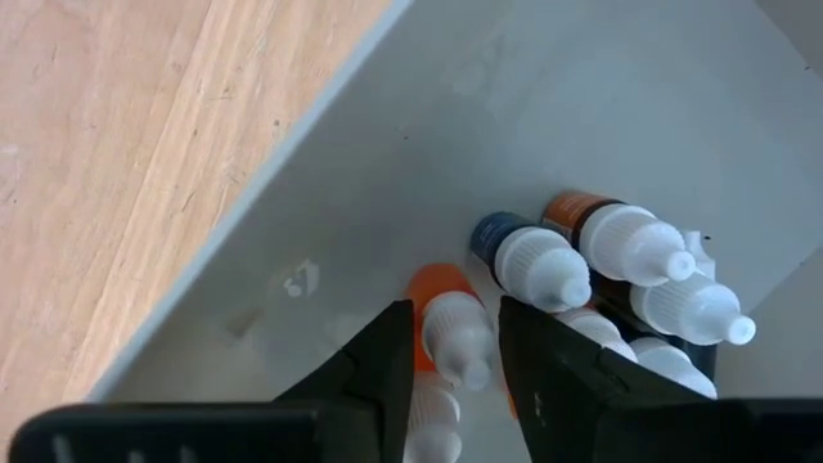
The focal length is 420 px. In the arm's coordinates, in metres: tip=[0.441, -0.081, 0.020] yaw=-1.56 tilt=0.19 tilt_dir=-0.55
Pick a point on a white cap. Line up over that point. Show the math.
White cap: pixel (458, 333)
Where the gripper would land: (453, 308)
Offset right in the picture ~ -0.002 m
Offset up in the picture ~ 0.001 m
Picture right, in the arm's axes = (cos(yaw), sin(yaw)) = (cos(-1.56), sin(-1.56)) = (0.011, -1.000)
Picture up, in the arm's axes = (-sin(yaw), cos(yaw)) = (1.000, 0.011)
Move = offset right * picture right + offset up * picture up = -0.002 * (0.011, -1.000) + 0.001 * (1.000, 0.011) = (0.001, 0.002) m
Goal = tip + move = (0.441, -0.081) + (0.001, 0.002) = (0.442, -0.079) m
Length of the move = sqrt(0.001**2 + 0.002**2) = 0.002 m
Lined up before the move (within 0.02 m)? 0.002 < 0.02, so yes
